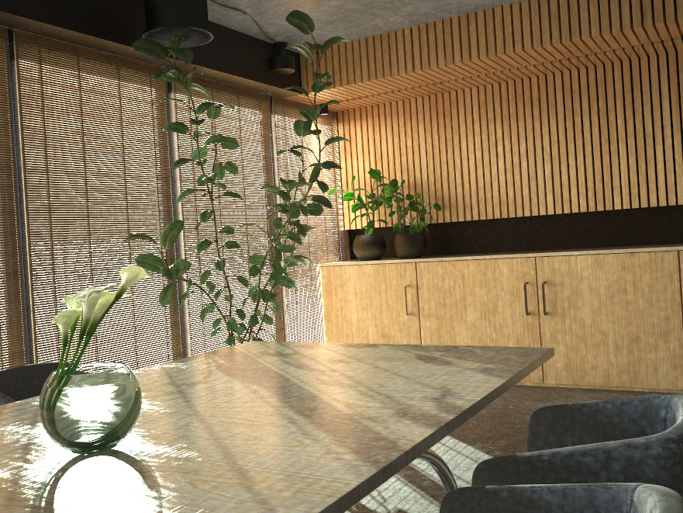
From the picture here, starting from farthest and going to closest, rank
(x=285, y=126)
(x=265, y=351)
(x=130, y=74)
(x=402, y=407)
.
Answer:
(x=285, y=126)
(x=130, y=74)
(x=265, y=351)
(x=402, y=407)

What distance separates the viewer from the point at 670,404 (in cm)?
231

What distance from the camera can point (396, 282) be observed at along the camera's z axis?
287 inches

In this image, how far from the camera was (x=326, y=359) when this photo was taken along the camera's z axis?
11.1ft

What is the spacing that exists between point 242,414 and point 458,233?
18.7 feet

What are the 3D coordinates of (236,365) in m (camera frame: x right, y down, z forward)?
(-0.52, 0.53, 3.39)

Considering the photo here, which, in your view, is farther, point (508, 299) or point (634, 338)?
point (508, 299)

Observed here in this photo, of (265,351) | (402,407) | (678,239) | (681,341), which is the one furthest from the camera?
(678,239)

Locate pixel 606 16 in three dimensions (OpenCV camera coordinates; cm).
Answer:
(218, -197, 563)

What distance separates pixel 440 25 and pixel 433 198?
201 cm

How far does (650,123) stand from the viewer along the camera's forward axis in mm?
6541

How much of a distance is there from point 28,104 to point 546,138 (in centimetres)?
486

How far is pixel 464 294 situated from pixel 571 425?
14.5 ft

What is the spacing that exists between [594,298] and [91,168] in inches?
176

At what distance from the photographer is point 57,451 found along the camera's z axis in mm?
2070

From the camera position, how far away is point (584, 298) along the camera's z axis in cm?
635

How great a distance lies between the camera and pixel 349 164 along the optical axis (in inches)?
323

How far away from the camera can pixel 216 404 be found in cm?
256

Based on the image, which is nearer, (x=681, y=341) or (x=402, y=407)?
(x=402, y=407)

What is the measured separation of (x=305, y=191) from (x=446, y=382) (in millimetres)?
5089

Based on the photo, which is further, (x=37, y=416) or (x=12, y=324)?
(x=12, y=324)

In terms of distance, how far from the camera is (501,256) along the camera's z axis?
22.0ft

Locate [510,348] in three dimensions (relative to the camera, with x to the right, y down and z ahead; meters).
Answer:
(0.82, 0.45, 3.36)
